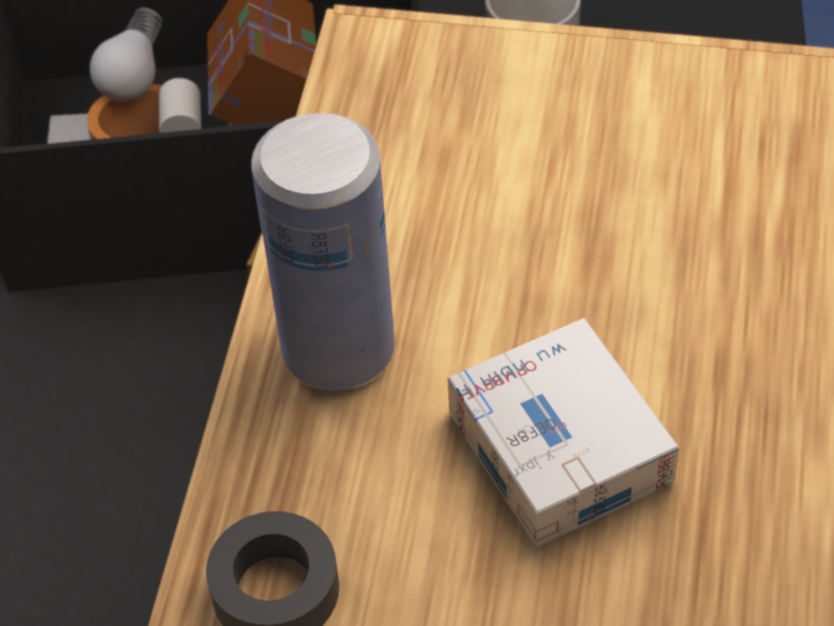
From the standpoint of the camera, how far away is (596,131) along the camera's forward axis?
0.955 metres

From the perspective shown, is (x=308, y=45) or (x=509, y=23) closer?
(x=509, y=23)

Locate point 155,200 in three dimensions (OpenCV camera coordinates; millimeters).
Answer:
(-214, -92, 1539)

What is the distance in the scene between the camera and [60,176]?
1506mm

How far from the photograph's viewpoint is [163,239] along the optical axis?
1.577 m

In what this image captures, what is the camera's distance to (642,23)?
1787mm

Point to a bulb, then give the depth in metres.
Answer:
(128, 59), 1.579 metres

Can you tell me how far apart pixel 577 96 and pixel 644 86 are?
0.116 ft

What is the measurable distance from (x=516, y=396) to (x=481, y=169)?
0.540 feet

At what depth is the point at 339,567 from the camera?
2.633ft

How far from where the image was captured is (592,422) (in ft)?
2.655

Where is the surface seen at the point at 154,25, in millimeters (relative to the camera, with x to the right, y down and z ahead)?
(-227, -248, 1620)

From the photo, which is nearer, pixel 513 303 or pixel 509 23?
pixel 513 303

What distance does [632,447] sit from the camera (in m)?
0.801

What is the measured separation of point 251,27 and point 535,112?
24.75 inches

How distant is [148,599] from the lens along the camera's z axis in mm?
1419

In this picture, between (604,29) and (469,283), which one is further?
(604,29)
